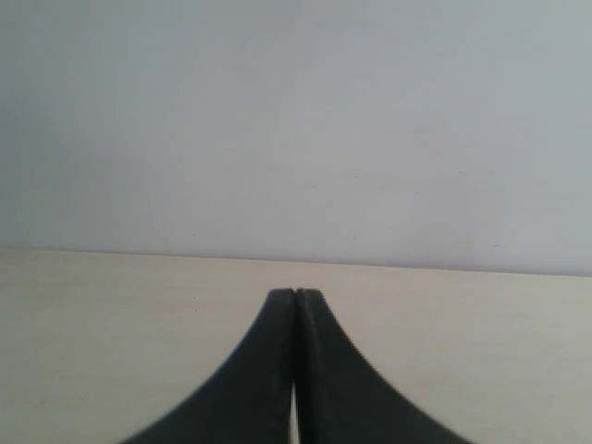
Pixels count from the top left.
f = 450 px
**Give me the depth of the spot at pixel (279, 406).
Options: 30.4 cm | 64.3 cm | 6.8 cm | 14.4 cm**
6.8 cm

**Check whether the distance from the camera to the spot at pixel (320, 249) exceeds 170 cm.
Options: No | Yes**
No

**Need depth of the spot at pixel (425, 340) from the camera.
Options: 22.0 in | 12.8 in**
22.0 in

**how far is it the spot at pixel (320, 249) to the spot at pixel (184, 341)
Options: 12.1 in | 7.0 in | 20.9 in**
12.1 in

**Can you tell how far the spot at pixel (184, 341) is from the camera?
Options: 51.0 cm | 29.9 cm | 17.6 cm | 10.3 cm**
51.0 cm

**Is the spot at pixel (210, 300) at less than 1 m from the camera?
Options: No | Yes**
Yes

